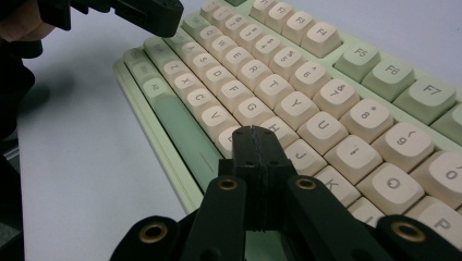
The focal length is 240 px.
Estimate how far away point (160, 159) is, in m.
0.135
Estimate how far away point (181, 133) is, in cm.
13.3
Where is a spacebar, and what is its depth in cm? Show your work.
Pixel: (199, 153)
Opposite edges: (175, 147), (202, 130)
Apparent size = √((202 − 175)² + (147 − 130)²) = 32 px
Actual size ≈ 1.7 cm
Distance from the camera = focal length × actual size ÷ apparent size = 240 × 1.7 ÷ 32 = 12.8 cm
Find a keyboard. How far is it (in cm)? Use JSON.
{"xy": [257, 65], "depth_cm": 14.8}
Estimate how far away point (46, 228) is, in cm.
14.5
